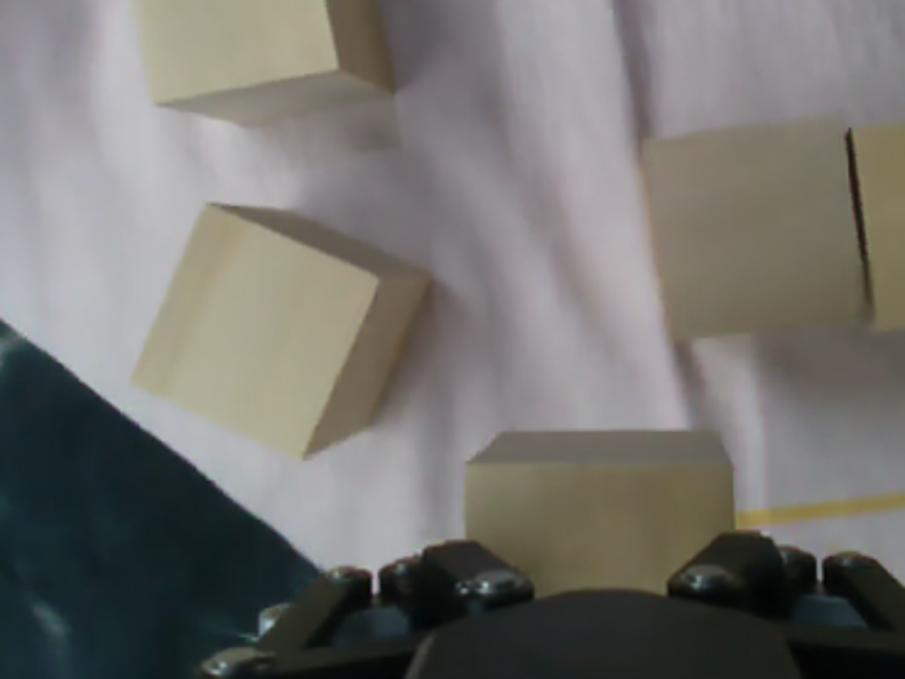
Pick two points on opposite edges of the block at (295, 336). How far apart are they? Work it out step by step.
Real span: about 7.6 cm
Opposite edges: (173, 283), (389, 377)
Span in the image = sqrt((389 - 173)^2 + (377 - 283)^2) = 236 px
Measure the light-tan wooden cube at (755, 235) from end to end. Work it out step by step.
Real span: about 5.9 cm
Opposite edges: (742, 127), (767, 329)
Span in the image = sqrt((767 - 742)^2 + (329 - 127)^2) = 204 px
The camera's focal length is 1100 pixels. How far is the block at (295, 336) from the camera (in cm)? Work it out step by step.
Depth = focal length * real span / span in the image = 1100 * 7.6 / 236 = 35.4 cm
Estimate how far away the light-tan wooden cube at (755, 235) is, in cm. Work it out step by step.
Depth = focal length * real span / span in the image = 1100 * 5.9 / 204 = 31.8 cm
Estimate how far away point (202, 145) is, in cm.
39.6
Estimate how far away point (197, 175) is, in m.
0.396
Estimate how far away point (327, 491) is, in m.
0.392
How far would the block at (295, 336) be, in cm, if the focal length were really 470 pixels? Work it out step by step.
Depth = focal length * real span / span in the image = 470 * 7.6 / 236 = 15.1 cm
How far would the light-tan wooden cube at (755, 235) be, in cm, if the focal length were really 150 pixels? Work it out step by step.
Depth = focal length * real span / span in the image = 150 * 5.9 / 204 = 4.3 cm
